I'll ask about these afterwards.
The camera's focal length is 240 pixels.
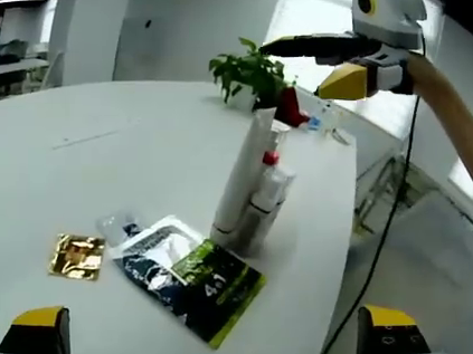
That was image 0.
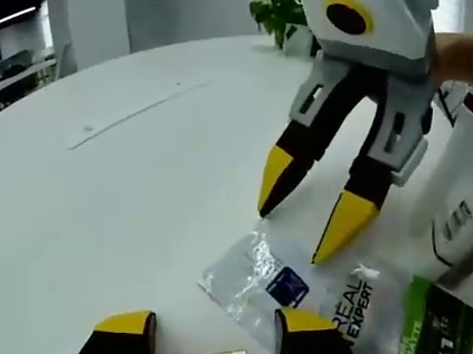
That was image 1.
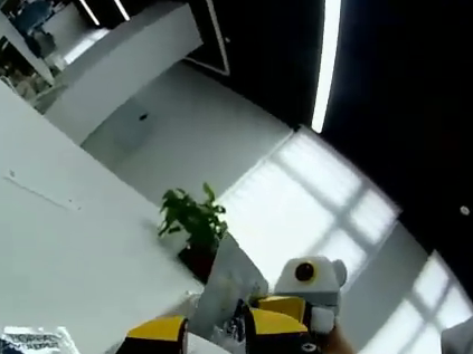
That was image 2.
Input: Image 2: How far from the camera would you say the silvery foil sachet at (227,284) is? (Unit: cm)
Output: around 12.1 cm
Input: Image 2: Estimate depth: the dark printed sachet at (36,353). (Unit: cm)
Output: around 12.3 cm
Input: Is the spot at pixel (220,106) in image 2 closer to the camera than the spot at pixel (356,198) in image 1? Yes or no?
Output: no
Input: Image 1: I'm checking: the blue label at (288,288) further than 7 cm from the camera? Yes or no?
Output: yes
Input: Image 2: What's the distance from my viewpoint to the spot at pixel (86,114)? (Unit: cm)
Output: around 242.9 cm
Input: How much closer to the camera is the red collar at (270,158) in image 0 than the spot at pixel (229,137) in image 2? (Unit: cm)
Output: 279.2 cm
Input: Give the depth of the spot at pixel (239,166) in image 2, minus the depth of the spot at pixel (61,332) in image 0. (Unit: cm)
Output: 283.7 cm
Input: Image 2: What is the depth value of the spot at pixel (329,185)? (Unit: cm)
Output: around 271.5 cm
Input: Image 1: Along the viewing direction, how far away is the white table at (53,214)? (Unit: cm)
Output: around 16.1 cm
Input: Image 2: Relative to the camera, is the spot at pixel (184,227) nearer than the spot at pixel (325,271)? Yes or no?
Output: no
